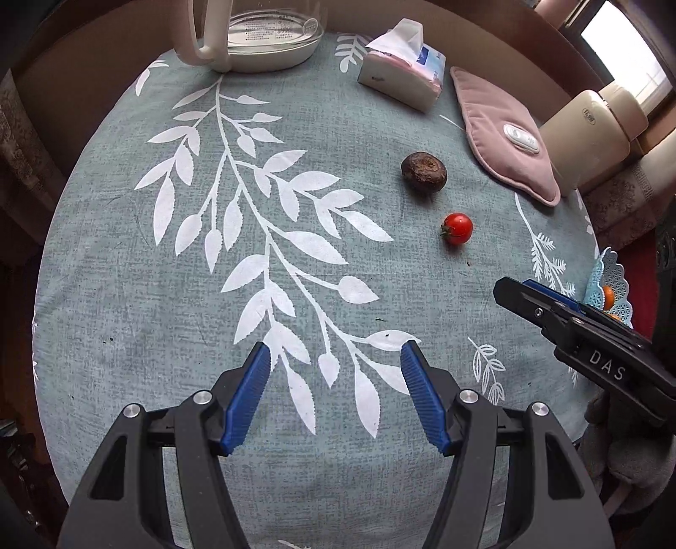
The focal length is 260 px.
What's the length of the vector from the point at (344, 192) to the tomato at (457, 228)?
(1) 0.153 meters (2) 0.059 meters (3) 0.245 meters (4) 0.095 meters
(4)
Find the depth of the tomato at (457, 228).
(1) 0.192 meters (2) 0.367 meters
(1)
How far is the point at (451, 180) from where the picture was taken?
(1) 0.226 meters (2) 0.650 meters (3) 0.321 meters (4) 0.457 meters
(1)
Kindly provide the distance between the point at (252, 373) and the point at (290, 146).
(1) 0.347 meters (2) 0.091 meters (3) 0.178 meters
(3)
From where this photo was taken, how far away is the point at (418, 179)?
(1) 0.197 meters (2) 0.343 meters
(1)
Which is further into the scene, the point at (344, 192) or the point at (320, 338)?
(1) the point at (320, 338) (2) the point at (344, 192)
(2)
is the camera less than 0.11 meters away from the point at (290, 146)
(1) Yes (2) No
(2)
